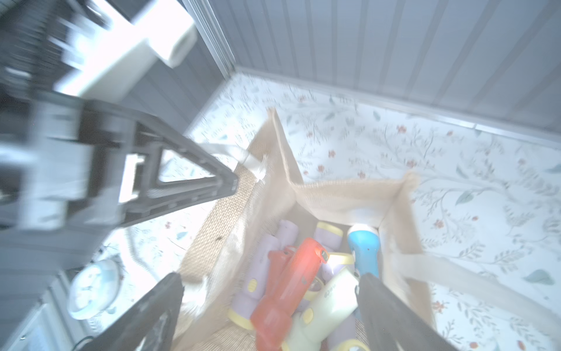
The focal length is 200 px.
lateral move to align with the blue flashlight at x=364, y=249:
128 millimetres to the right
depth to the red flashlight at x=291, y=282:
228 millimetres
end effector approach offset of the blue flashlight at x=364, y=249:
139 millimetres
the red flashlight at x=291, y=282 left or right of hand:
right
